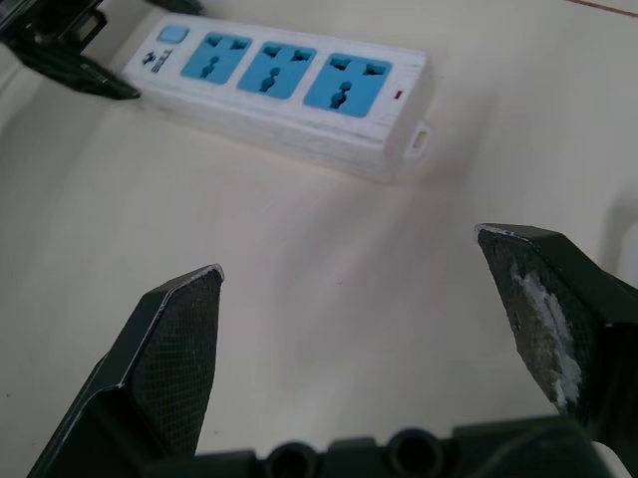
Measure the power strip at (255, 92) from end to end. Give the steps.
Actual span ≈ 17.3 cm
Opposite edges: (123, 71), (422, 119)
Apparent span = √((422 - 123)² + (119 - 71)²) = 303 px
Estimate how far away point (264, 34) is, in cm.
20.9
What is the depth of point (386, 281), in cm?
17.5
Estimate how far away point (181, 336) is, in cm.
7.6
